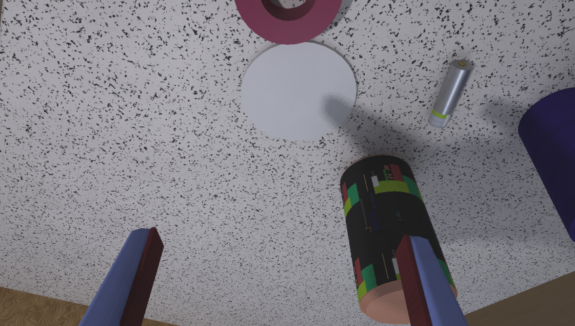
Input: Estimate the camera's range to the coaster located at (x=298, y=90).
A) 25.2 cm
B) 16.6 cm
C) 7.2 cm
D) 10.9 cm
Output: A
Input: Estimate the camera's range to the battery located at (x=449, y=93).
A) 51.3 cm
B) 11.6 cm
C) 107.8 cm
D) 24.4 cm
Output: D
Input: Estimate the camera's range to the point at (x=414, y=79).
A) 51.4 cm
B) 25.1 cm
Output: B
Input: Estimate the camera's range to the can located at (x=380, y=229).
A) 24.7 cm
B) 48.1 cm
Output: A
Input: Estimate the camera's range to the point at (x=182, y=92).
A) 15.4 cm
B) 42.6 cm
C) 25.6 cm
D) 9.3 cm
Output: C
Input: Estimate the camera's range to the point at (x=521, y=299).
A) 217.6 cm
B) 146.8 cm
Output: A
Input: distance the can located at (x=380, y=229) and the point at (x=445, y=101)
A) 3.3 cm
B) 10.3 cm
C) 5.9 cm
Output: B
